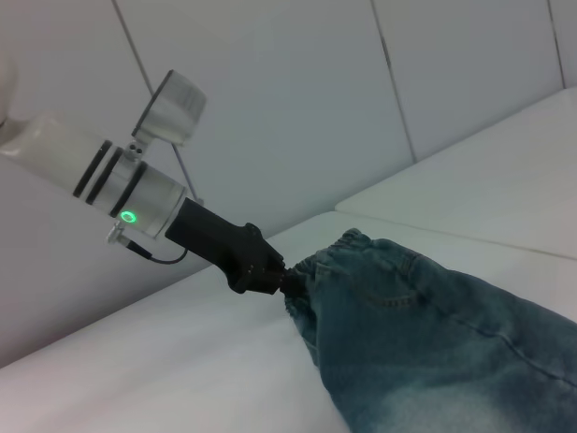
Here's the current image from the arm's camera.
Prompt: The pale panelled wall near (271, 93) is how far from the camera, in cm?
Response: It's 91.4 cm away.

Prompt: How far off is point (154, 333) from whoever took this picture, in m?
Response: About 0.720 m.

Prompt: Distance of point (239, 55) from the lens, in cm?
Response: Roughly 88.4 cm.

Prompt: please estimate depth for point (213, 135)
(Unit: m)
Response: It's about 0.885 m away.

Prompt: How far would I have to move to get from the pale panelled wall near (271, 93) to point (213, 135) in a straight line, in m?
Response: They're about 0.119 m apart.

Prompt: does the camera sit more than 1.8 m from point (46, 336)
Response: no

